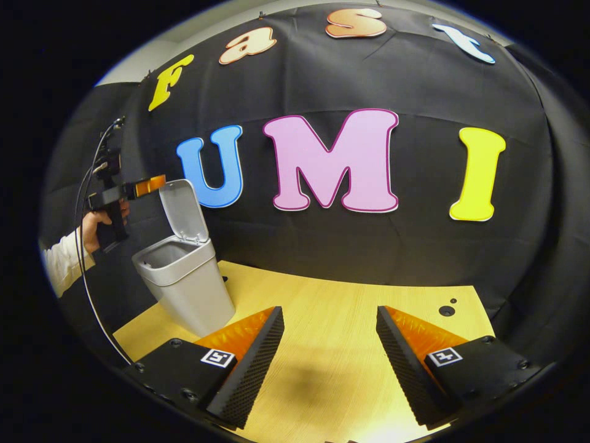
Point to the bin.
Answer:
(x=186, y=292)
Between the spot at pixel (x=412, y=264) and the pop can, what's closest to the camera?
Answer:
Not in frame
